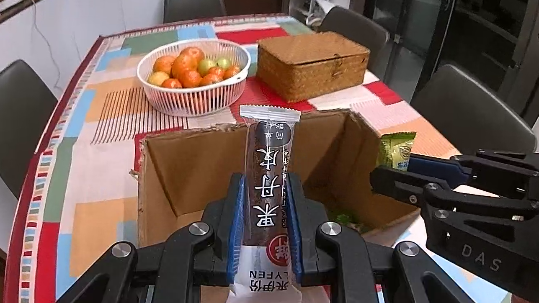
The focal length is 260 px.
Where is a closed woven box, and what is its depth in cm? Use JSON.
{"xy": [311, 69], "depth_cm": 53.1}
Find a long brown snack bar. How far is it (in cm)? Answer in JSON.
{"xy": [267, 178], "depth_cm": 11.5}
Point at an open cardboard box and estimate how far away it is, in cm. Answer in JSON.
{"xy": [192, 165], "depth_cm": 26.8}
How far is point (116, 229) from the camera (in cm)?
29.5
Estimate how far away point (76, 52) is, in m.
1.495
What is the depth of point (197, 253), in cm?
7.1
